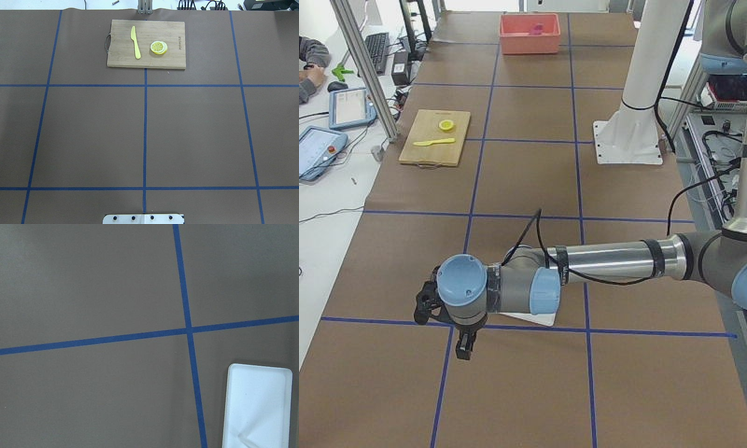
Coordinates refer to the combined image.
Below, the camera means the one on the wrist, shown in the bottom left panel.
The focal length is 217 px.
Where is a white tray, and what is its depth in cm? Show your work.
Pixel: (257, 406)
Endpoints: (225, 405), (290, 409)
Size in the image = √((290 − 225)² + (409 − 405)²) = 65 px
Physical size ≈ 11.3 cm
Depth = focal length × physical size ÷ size in the image = 217 × 11.3 ÷ 65 = 37.7 cm
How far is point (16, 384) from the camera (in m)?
0.35
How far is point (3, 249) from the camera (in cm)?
36.6
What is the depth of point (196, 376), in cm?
36.2
